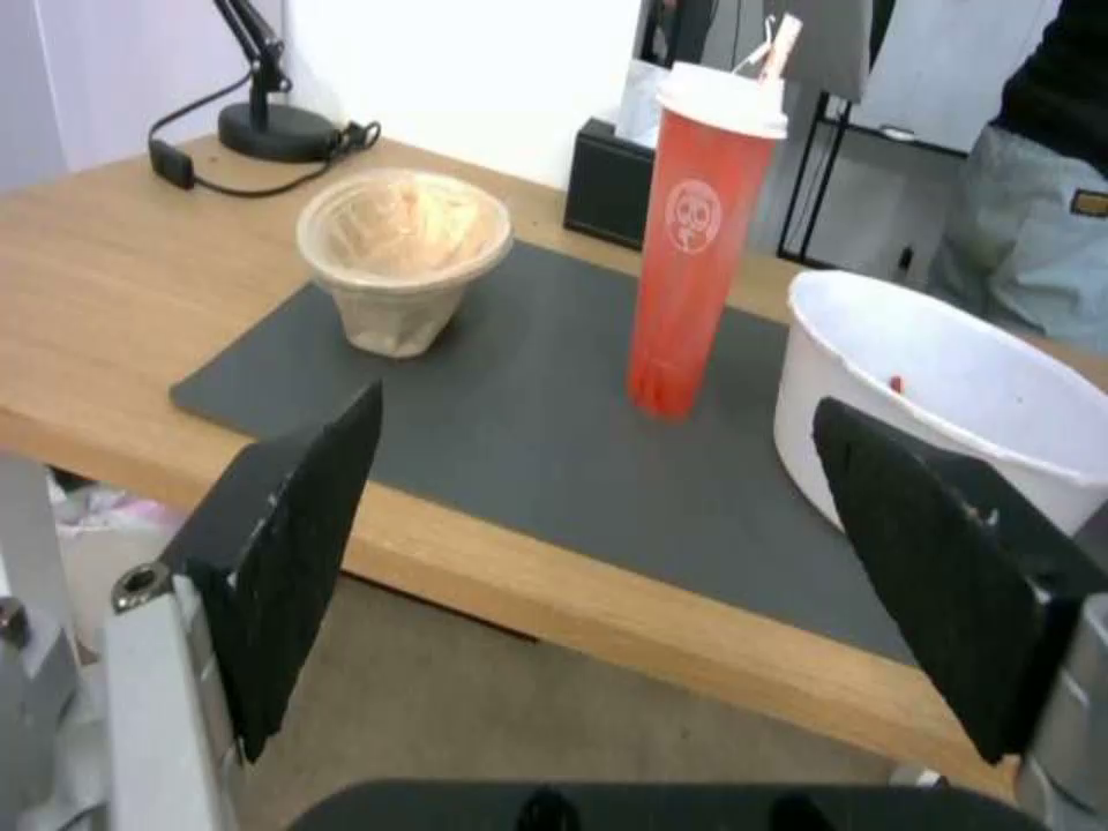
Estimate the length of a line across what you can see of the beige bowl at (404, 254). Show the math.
Real size ≈ 13.8 cm
Opposite edges: (327, 189), (460, 301)
Size in the image = √((460 - 327)² + (301 - 189)²) = 174 px
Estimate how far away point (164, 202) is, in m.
0.56
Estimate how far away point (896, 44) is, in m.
2.72
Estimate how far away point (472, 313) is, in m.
0.53
